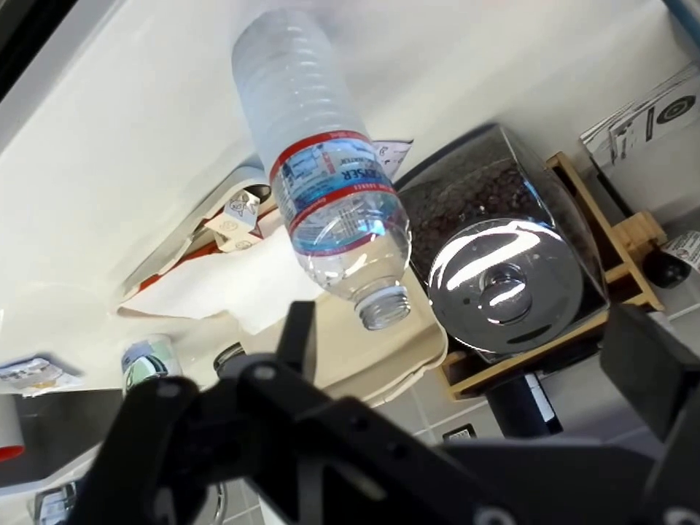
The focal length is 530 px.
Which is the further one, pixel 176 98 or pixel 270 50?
pixel 176 98

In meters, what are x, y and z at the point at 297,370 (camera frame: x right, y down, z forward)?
(-0.012, 0.025, 0.123)

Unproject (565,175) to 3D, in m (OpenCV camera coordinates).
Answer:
(0.244, -0.099, 0.604)

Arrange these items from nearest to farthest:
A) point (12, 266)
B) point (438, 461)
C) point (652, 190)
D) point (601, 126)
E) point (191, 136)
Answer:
point (438, 461) < point (191, 136) < point (12, 266) < point (601, 126) < point (652, 190)

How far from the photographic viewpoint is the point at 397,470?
80mm

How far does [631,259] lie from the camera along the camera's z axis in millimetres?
571

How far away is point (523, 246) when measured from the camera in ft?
1.42

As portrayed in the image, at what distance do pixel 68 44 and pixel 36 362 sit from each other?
0.43 m

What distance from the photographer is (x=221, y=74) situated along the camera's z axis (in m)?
0.34

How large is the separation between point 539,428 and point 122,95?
537mm

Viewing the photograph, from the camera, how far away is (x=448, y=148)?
0.51 metres

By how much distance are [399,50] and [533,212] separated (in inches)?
6.74

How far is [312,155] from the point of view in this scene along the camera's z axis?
0.27 metres

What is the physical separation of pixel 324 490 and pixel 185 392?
0.03m

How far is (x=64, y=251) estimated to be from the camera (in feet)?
1.46

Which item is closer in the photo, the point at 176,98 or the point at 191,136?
the point at 176,98

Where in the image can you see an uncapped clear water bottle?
(332,167)

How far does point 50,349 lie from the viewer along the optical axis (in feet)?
1.93
